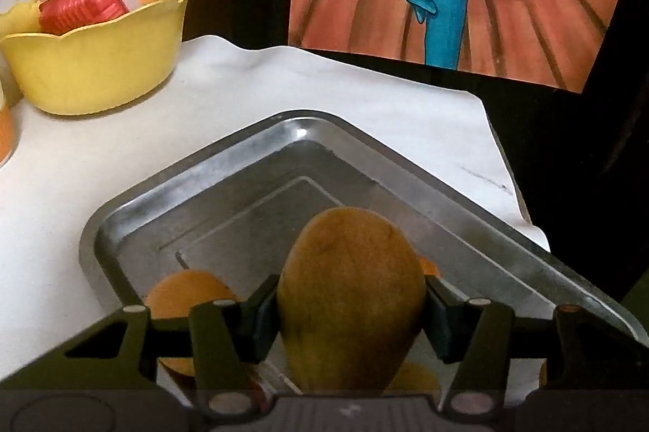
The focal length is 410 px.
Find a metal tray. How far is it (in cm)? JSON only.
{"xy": [229, 211], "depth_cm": 24.8}
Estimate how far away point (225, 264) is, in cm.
21.9
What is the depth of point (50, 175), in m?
0.252
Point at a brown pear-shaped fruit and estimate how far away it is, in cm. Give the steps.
Position in the image: (352, 279)
Edge pixels: (277, 299), (424, 301)
Size in the image = sqrt((424 - 277)^2 + (301 - 299)^2) = 147 px
Physical size ≈ 4.5 cm
Depth = focal length * physical size / size in the image = 410 * 4.5 / 147 = 12.6 cm
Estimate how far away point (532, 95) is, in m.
0.759
